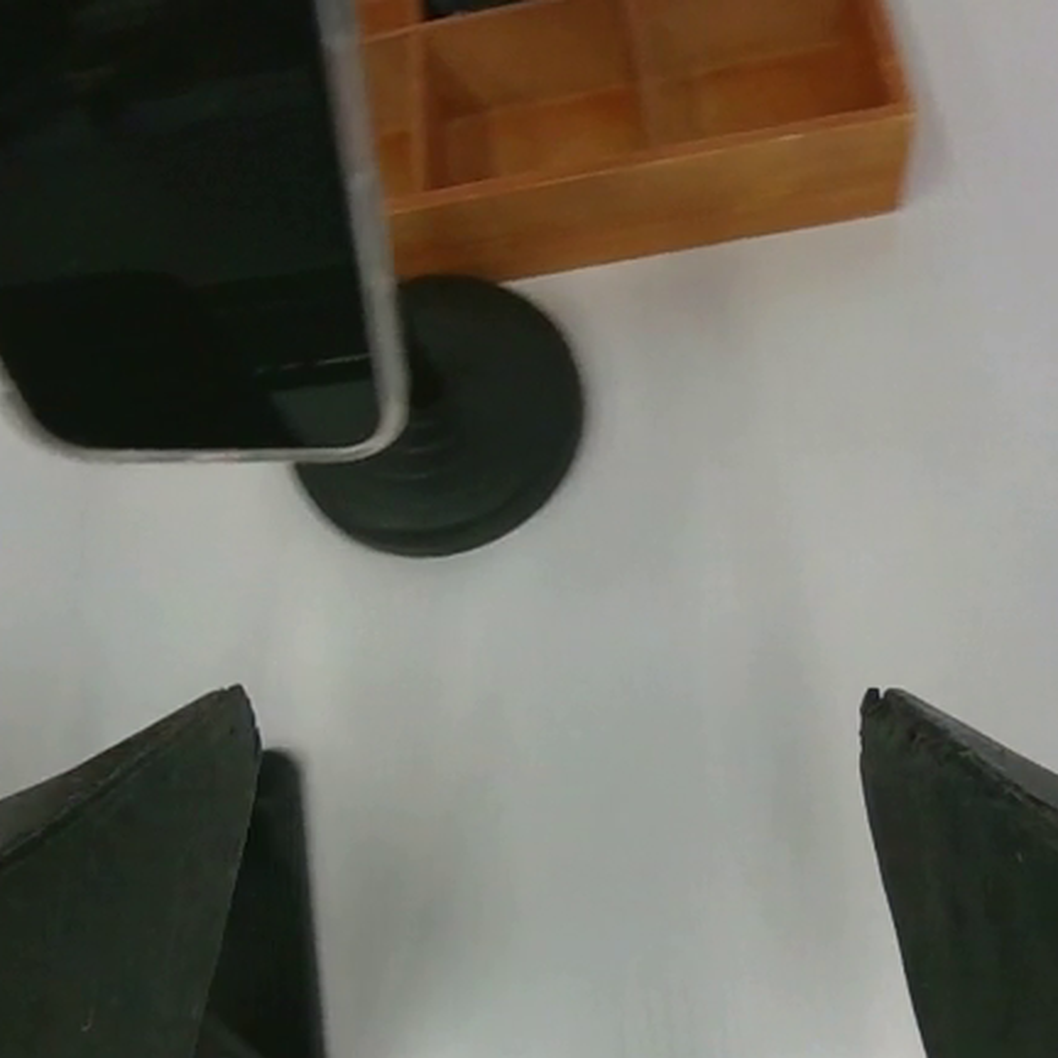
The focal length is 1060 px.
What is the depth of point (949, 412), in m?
0.362
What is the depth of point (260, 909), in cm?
32.9
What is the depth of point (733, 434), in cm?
37.2
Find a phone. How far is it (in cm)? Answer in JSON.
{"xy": [118, 140], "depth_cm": 16.2}
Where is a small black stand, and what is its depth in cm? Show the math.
Location: (473, 466)
Opposite edges: (385, 551), (530, 301)
Size in the image = √((530 - 385)² + (551 - 301)²) = 289 px
Physical size ≈ 10.6 cm
Distance = focal length × physical size / size in the image = 1060 × 10.6 / 289 = 38.9 cm
